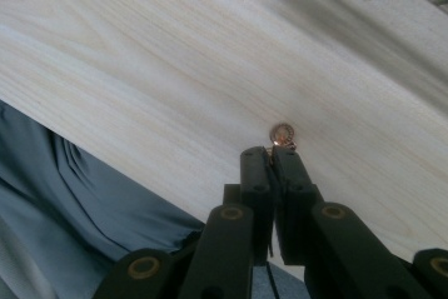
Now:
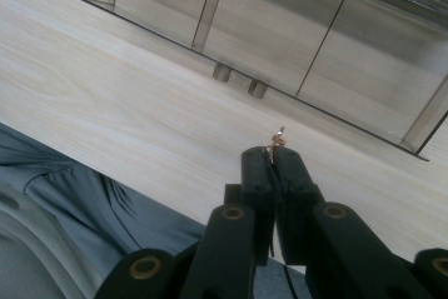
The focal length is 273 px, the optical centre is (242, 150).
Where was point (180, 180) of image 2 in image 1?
[166, 147]
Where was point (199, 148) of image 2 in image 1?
[203, 98]
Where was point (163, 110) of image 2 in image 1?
[148, 24]
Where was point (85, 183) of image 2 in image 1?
[22, 133]
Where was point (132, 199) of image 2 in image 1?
[87, 164]
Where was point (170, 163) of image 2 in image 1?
[152, 117]
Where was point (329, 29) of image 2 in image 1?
out of view
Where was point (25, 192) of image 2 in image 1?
out of view
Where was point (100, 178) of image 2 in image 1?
[46, 128]
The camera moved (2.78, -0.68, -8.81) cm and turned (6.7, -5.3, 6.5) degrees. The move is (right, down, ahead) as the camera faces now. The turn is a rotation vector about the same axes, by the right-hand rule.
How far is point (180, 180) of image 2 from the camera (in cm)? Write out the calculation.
Same point in image 1: (166, 147)
Lens distortion: small
Without the rotation = (166, 147) rotated by (-6.7, 5.3, -6.5) degrees = (194, 186)
Disparity in x = 194 − 180 = 14 px
Pixels from centre = 194 − 242 = -48 px
Depth = (focal length × move right − pixels from centre × move ahead) ÷ disparity = (273 × 2.78 − (-48) × (-8.81)) ÷ 14 = (758.94 − 422.88) ÷ 14 = 336.06 ÷ 14 = 24.0 cm
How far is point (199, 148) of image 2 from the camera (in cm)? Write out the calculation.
Same point in image 1: (203, 98)
Lens distortion: small
Without the rotation = (203, 98) rotated by (-6.7, 5.3, -6.5) degrees = (225, 134)
Disparity in x = 225 − 199 = 26 px
Pixels from centre = 225 − 242 = -17 px
Depth = (focal length × move right − pixels from centre × move ahead) ÷ disparity = (273 × 2.78 − (-17) × (-8.81)) ÷ 26 = (758.94 − 149.77) ÷ 26 = 609.17 ÷ 26 = 23.4 cm
